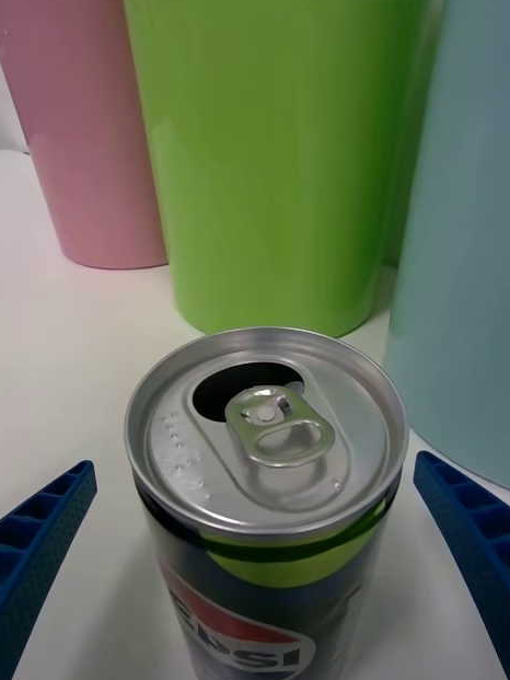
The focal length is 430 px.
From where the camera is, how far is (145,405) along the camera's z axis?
0.085 meters

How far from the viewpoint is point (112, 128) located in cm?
30.3

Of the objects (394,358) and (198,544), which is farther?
(394,358)

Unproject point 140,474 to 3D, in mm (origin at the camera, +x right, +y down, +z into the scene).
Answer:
(-19, 22, 71)

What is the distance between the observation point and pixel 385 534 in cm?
17.0

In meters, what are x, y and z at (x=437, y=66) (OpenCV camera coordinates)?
(0.065, -0.098, 0.154)

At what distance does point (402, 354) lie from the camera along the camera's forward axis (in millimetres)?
209

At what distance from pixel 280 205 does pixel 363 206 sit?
1.86 inches

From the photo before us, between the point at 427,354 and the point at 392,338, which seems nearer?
the point at 427,354

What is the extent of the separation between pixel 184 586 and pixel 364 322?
0.240 metres

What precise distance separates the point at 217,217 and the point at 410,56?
0.119 m

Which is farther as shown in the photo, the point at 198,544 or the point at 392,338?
the point at 392,338

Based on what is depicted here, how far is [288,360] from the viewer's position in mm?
97

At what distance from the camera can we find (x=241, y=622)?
0.079 meters

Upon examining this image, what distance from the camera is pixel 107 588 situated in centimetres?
15.4

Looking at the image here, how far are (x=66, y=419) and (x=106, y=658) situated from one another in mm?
119

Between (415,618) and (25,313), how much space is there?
303 mm

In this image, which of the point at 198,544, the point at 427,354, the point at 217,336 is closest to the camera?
the point at 198,544

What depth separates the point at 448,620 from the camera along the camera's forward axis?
0.472ft

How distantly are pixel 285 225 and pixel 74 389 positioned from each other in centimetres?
14.9

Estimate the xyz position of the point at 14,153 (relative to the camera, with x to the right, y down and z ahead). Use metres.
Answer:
(-0.427, -0.331, 0.760)

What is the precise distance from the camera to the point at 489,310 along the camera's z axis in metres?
0.158

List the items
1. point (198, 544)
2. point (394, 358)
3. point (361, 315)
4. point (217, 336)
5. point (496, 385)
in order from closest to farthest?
point (198, 544)
point (217, 336)
point (496, 385)
point (394, 358)
point (361, 315)
